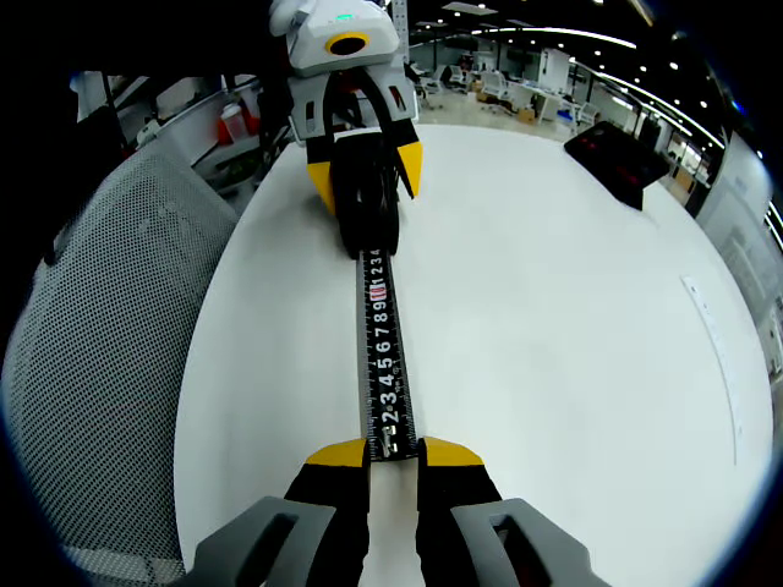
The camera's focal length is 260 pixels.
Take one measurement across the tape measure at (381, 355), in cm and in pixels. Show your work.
True span: about 2.4 cm
Opposite edges: (361, 358), (403, 352)
Span in the image = sqrt((403 - 361)^2 + (358 - 352)^2) = 42 px
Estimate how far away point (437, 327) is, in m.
0.161
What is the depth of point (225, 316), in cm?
17.1
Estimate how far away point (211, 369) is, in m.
0.147
